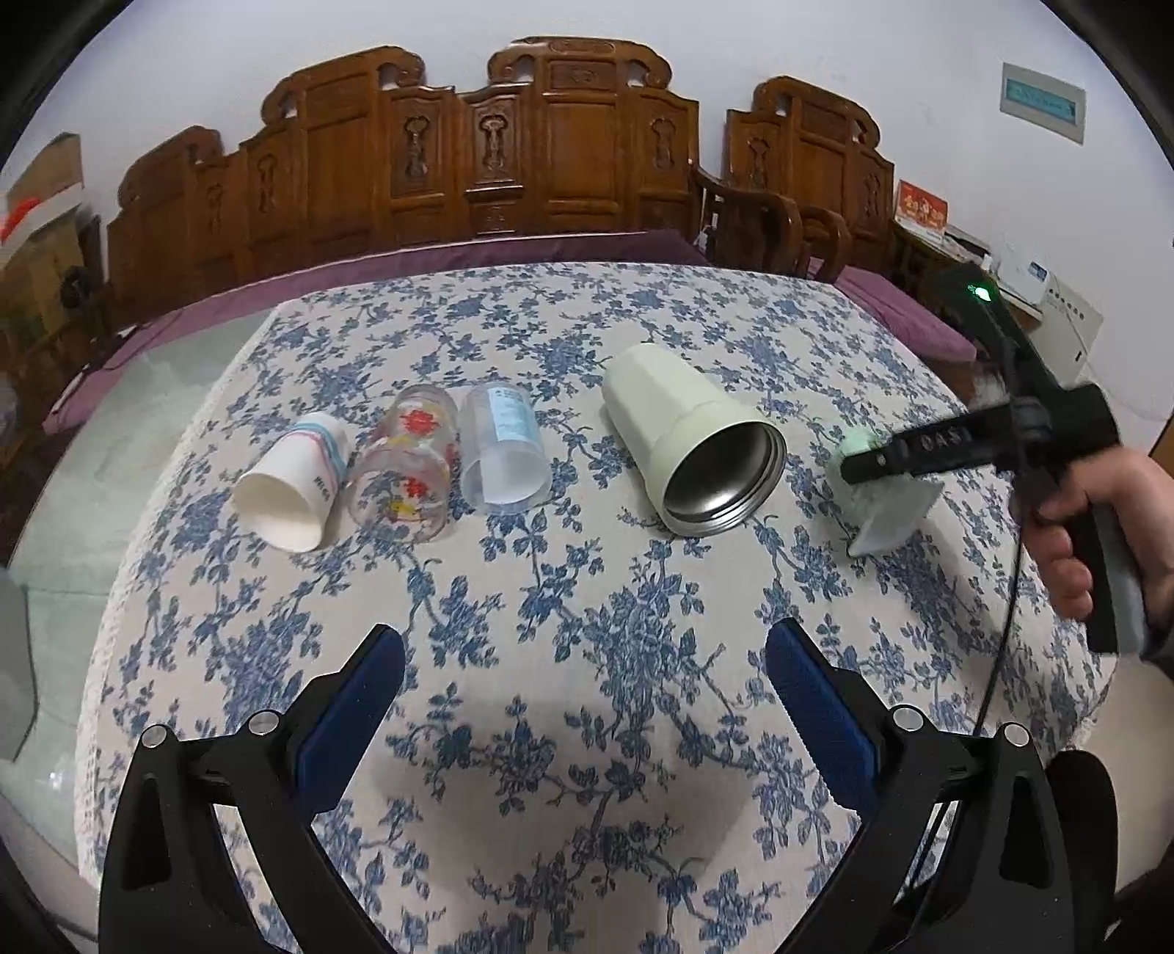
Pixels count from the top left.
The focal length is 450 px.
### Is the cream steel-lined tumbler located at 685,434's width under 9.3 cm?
yes

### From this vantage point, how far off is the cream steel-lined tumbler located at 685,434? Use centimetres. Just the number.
24.4

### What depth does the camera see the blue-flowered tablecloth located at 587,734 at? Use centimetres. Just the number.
20.7

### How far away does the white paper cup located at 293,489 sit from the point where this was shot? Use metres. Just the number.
0.236

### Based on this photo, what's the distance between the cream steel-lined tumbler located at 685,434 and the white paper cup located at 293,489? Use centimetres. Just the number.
23.7

